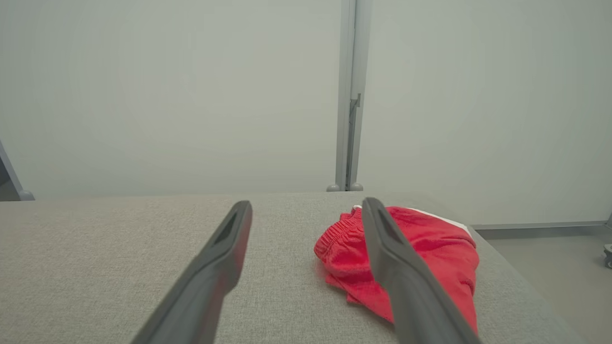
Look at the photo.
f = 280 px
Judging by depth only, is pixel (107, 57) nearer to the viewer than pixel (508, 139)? yes
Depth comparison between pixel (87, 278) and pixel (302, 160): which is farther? pixel (302, 160)
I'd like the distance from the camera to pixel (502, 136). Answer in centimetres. 80.3 centimeters
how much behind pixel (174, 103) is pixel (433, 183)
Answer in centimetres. 14.8 centimeters
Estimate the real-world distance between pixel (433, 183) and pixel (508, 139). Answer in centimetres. 24.8 centimeters
